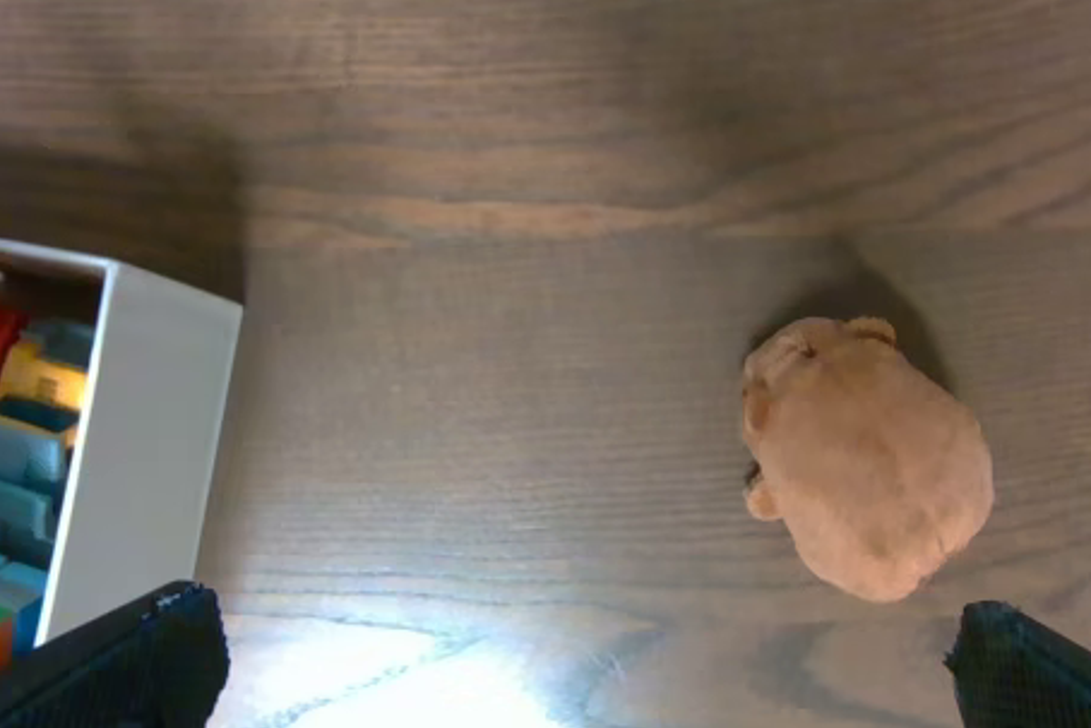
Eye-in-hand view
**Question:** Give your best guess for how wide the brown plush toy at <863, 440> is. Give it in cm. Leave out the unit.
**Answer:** 10.6

